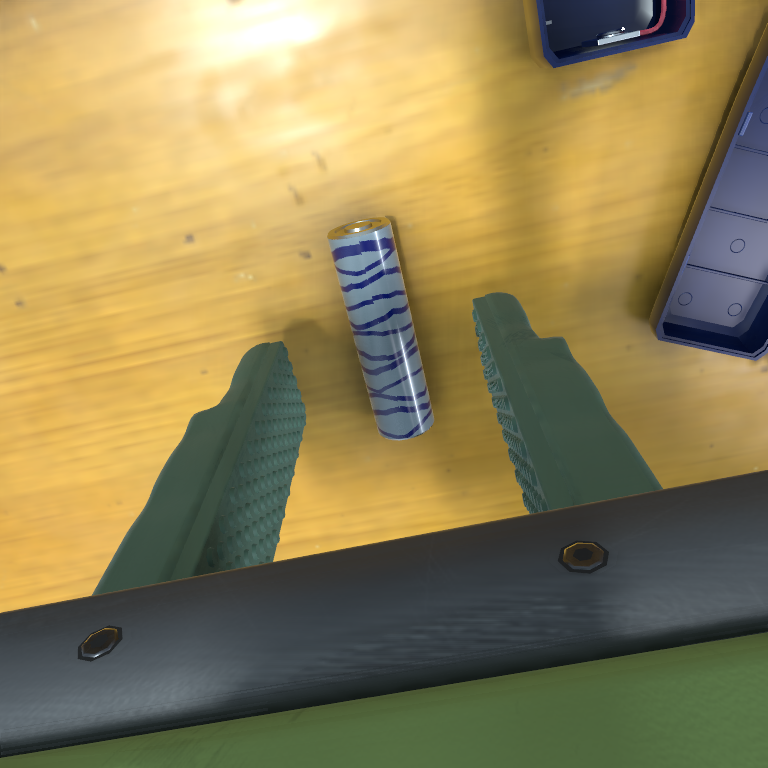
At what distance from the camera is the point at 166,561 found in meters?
0.101

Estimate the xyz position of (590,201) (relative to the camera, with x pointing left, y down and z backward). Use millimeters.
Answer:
(-59, -52, -197)

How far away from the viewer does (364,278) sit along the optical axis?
188 millimetres

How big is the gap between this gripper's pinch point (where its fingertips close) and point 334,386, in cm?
4.0

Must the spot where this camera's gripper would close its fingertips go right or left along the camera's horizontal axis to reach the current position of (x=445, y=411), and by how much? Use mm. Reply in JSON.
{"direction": "right", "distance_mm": 20}

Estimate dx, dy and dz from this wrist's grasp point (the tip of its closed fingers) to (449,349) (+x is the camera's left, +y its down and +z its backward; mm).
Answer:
(-20, -4, -31)

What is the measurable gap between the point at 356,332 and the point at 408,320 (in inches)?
0.61

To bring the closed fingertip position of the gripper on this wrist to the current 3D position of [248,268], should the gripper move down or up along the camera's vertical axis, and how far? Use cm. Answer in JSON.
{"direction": "up", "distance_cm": 2.8}

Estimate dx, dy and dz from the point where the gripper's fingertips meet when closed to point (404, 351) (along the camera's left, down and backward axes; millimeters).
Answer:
(-5, -3, -13)

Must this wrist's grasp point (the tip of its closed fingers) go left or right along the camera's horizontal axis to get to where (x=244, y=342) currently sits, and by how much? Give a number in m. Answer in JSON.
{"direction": "left", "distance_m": 0.044}

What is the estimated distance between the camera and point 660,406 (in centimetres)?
22.4

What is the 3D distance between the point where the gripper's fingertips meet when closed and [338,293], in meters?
0.034

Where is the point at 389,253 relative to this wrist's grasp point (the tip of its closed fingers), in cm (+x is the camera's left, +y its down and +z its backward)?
(-0.1, -2.9, -0.3)

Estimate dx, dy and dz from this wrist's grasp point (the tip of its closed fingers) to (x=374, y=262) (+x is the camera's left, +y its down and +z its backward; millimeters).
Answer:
(3, -26, -1)

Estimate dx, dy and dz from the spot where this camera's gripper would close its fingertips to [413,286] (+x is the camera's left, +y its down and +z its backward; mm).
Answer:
(-8, -23, -22)

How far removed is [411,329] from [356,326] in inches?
0.64

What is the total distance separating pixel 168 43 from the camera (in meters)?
0.180

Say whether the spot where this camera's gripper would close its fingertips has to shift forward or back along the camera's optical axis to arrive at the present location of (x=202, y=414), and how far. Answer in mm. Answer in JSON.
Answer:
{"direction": "back", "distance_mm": 38}

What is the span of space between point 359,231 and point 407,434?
6.3 centimetres

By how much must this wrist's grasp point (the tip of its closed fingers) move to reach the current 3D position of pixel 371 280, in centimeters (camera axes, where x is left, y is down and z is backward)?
(0.4, -2.2, -0.3)
